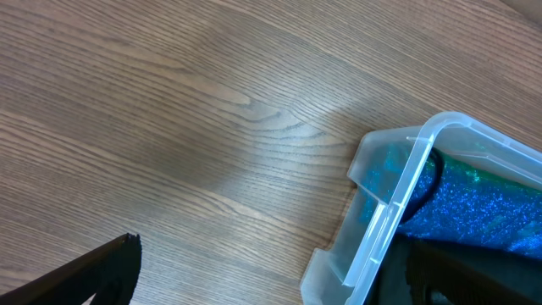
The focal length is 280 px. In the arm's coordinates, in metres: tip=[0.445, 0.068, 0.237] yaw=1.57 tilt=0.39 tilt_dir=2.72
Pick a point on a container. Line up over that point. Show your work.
Container: at (512, 159)
Spot straight below the gripper: (238, 161)
Offset right in the picture ≈ 0.242 m
Offset up in the picture ≈ 0.015 m
Picture right, in the arm's axes = (cos(yaw), sin(yaw)) = (cos(1.57), sin(1.57)) = (0.001, 1.000)
Picture up, in the arm's axes = (-sin(yaw), cos(yaw)) = (-1.000, 0.001)
Move = offset right × picture right + offset up × picture up = 0.242 × (0.001, 1.000) + 0.015 × (-1.000, 0.001) = (-0.015, 0.242) m
Target = tip + move = (0.445, 0.068) + (-0.015, 0.242) = (0.430, 0.310) m
Length of the move = √((-0.015)² + 0.242²) = 0.242 m
Lined up before moving (within 0.02 m)? 0.242 ≥ 0.02, so no
